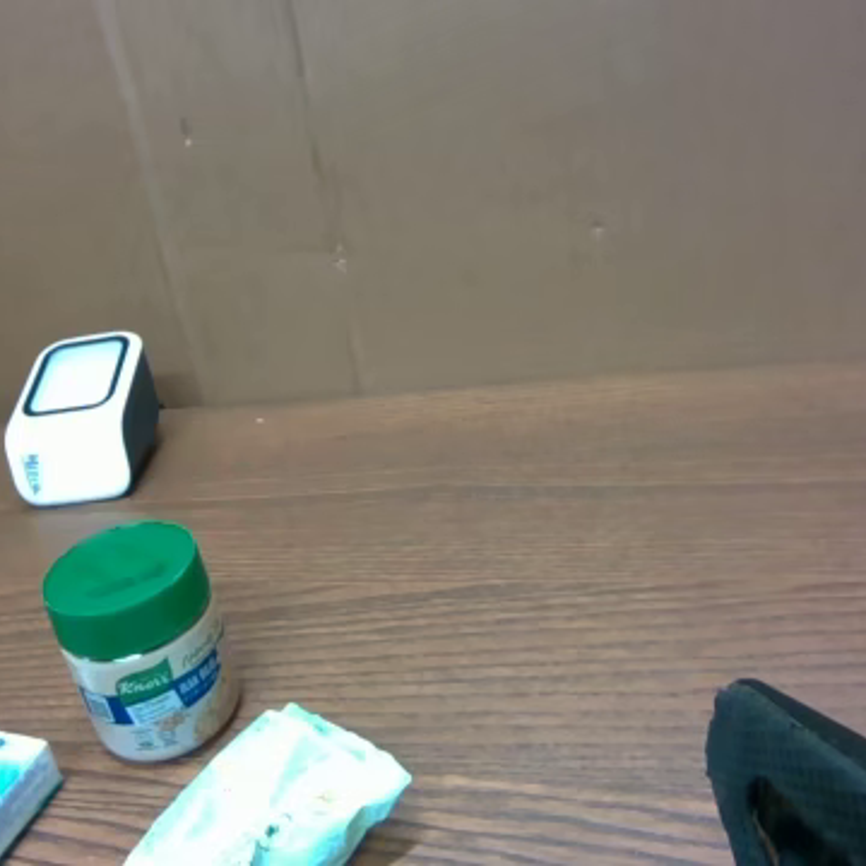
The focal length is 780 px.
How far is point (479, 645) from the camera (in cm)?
36.5
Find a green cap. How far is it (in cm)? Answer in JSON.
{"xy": [123, 588], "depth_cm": 31.1}
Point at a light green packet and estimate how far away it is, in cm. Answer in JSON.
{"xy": [301, 783], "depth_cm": 27.0}
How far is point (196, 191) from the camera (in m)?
0.62
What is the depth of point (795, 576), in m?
0.37
